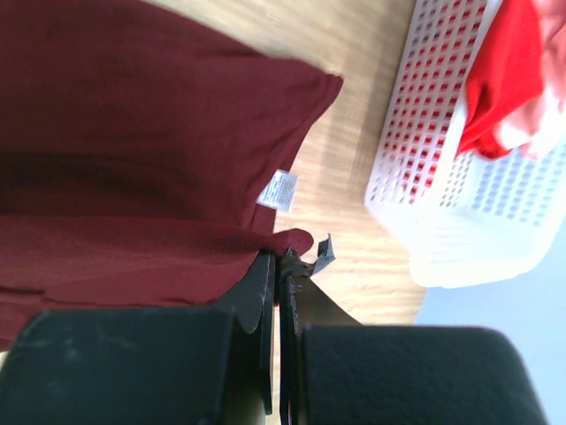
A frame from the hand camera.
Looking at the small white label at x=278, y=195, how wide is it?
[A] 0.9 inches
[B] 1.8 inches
A
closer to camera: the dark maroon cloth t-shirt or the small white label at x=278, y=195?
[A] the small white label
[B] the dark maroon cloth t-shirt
B
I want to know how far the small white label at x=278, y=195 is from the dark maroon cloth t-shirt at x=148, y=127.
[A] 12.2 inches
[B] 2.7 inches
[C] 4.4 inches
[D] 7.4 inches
C
